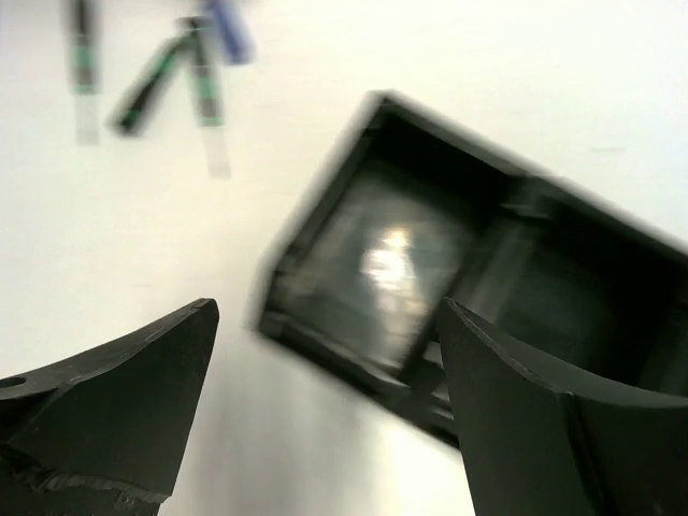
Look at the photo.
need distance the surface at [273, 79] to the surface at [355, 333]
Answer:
23.0cm
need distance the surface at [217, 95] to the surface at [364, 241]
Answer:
18.2cm
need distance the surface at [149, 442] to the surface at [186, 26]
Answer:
38.9cm
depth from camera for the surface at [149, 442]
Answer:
10.1cm
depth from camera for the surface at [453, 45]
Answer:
37.2cm
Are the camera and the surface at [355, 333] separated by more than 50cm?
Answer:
No
